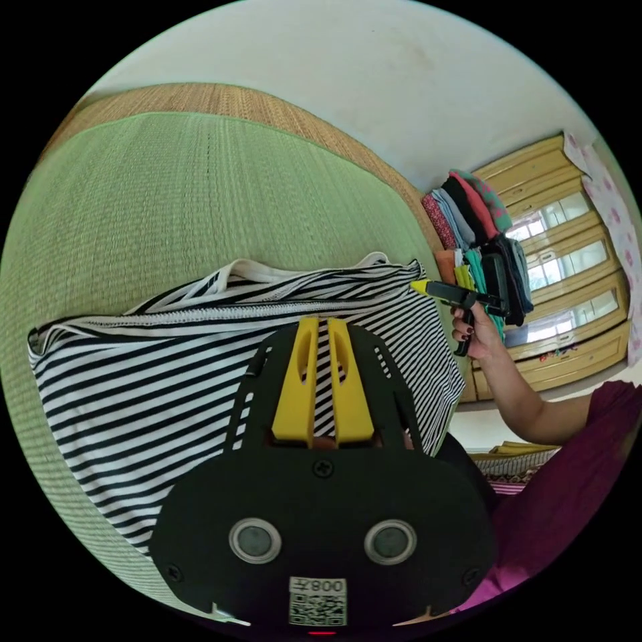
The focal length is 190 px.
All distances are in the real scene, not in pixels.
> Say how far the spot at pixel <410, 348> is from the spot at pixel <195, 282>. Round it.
Around 17 in, point to point.
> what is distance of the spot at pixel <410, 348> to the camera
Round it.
That's 17 in.
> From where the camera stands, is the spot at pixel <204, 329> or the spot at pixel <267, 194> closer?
The spot at pixel <204, 329>, it seems.
